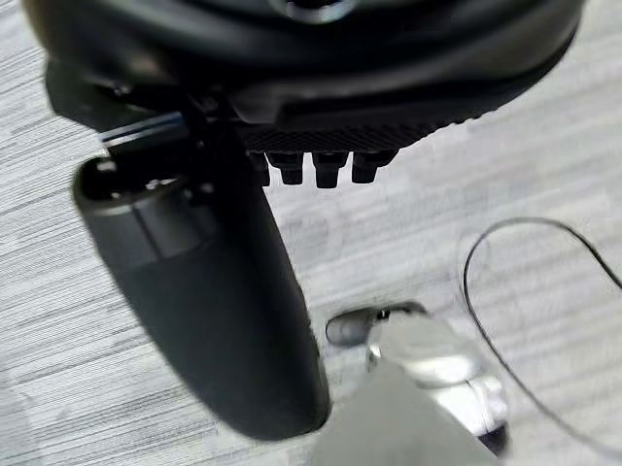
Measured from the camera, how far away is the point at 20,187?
0.755m

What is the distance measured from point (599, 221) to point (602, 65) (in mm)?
351

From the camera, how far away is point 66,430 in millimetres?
643

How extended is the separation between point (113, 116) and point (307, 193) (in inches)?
23.48

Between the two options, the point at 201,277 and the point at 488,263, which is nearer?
the point at 201,277

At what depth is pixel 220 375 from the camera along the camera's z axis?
0.084m

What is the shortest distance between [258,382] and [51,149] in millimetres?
985

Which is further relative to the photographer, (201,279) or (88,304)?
(88,304)

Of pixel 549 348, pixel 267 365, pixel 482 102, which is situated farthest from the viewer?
pixel 549 348

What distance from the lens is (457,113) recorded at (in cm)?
6.4

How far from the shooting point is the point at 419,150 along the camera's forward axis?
63.5 cm

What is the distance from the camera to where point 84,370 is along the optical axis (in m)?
0.659

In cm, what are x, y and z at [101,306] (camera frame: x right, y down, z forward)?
(-47.9, 14.7, 67.7)

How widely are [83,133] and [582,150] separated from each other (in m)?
1.161

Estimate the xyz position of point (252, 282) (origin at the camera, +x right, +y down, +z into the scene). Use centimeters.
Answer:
(-1.5, 1.0, 7.5)

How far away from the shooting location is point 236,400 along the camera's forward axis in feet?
0.296

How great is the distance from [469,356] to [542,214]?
456 millimetres

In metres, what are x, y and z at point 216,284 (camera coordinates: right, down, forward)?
(-0.023, 0.010, 0.071)

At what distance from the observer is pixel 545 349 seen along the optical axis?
559 mm

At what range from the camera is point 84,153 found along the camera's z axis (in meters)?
0.747

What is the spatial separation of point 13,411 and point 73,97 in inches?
38.38

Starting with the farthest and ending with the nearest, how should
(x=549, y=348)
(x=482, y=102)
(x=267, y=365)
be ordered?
(x=549, y=348) > (x=267, y=365) > (x=482, y=102)

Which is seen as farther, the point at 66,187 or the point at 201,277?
the point at 66,187
